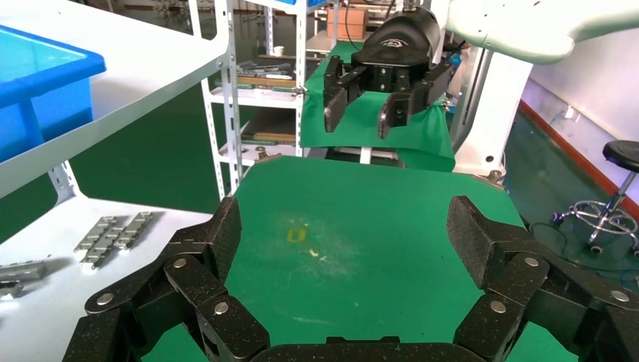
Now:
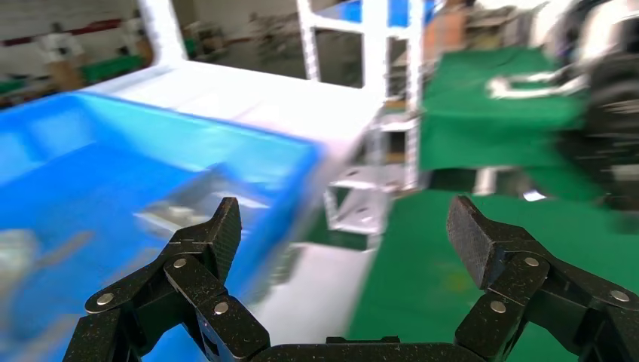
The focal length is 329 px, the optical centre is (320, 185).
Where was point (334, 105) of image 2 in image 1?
[172, 51]
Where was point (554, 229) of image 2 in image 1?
[389, 188]
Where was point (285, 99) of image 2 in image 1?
[117, 40]
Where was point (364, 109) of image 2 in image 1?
[200, 57]
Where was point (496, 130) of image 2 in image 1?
[371, 112]
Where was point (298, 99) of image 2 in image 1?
[133, 41]
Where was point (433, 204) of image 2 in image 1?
[290, 167]
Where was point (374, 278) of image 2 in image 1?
hidden
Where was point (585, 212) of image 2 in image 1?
[418, 175]
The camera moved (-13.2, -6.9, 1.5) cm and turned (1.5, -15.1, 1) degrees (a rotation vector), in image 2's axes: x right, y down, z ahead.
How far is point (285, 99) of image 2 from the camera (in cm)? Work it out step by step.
Match in image 1: (117, 40)
Lens distortion: small
With the camera's turn undone = (117, 40) rotated by (-1.5, 15.1, -1) degrees = (221, 68)
Disparity in x = 221 - 285 = -64 px
Pixels from centre = 221 - 320 = -99 px
Depth = (focal length * move right - pixels from centre * move ahead) / disparity = (329 * (-13.2) - (-99) * 1.5) / (-64) = (-4342.8 - (-148.5)) / (-64) = -4194.3 / (-64) = 65.5 cm
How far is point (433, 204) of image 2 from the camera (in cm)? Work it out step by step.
Match in image 1: (290, 167)
Lens distortion: small
With the camera's turn undone = (290, 167) rotated by (-1.5, 15.1, -1) degrees = (377, 175)
Disparity in x = 377 - 433 = -56 px
Pixels from centre = 377 - 320 = 57 px
Depth = (focal length * move right - pixels from centre * move ahead) / disparity = (329 * (-13.2) - 57 * 1.5) / (-56) = (-4342.8 - 85.5) / (-56) = -4428.3 / (-56) = 79.1 cm
